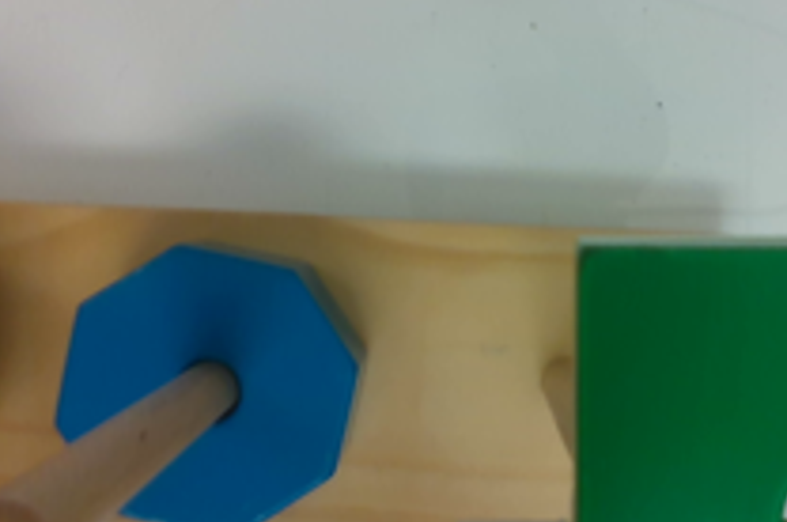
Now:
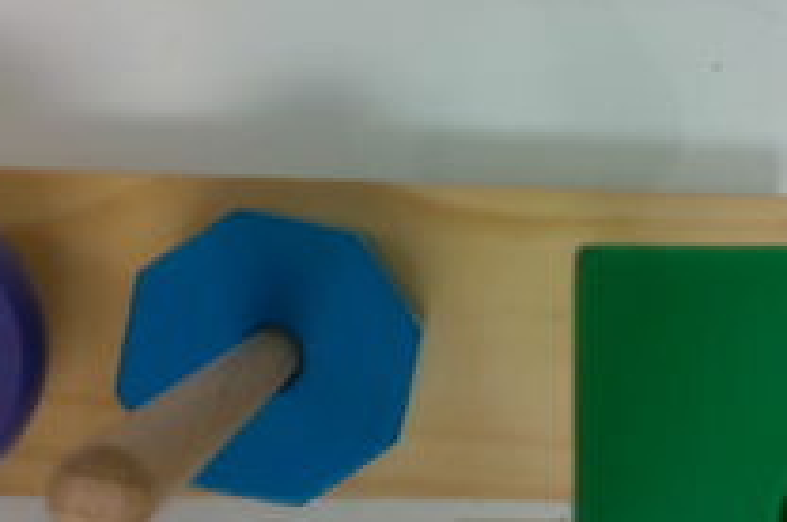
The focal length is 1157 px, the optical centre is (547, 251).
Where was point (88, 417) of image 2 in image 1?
[32, 446]
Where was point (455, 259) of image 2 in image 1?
[398, 292]
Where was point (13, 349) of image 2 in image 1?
out of view
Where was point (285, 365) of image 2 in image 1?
[220, 400]
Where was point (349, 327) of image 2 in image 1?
[287, 361]
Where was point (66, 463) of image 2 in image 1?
out of view
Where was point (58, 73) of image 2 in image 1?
[8, 104]
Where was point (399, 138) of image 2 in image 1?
[346, 171]
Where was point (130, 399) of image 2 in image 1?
[69, 430]
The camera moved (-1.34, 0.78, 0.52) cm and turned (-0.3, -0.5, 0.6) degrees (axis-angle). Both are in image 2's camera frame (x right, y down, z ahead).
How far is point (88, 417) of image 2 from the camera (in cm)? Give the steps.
Same point in image 1: (32, 446)
Lens distortion: small
Corrected for the turn = (32, 446) rotated by (0.3, 0.5, -0.6) degrees = (47, 444)
Parallax in x = 47 − 88 = -41 px
Pixels from centre = 47 − 547 = -500 px
Depth = (focal length × move right − pixels from centre × move ahead) / parallax = (1157 × (-1.34) − (-500) × 0.52) / (-41) = (-1550.38 − (-260)) / (-41) = -1290.38 / (-41) = 31.5 cm
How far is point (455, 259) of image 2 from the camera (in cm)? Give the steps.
Same point in image 1: (398, 292)
Lens distortion: small
Corrected for the turn = (398, 292) rotated by (0.3, 0.5, -0.6) degrees = (409, 287)
Parallax in x = 409 − 455 = -46 px
Pixels from centre = 409 − 547 = -138 px
Depth = (focal length × move right − pixels from centre × move ahead) / parallax = (1157 × (-1.34) − (-138) × 0.52) / (-46) = (-1550.38 − (-71.76)) / (-46) = -1478.62 / (-46) = 32.1 cm
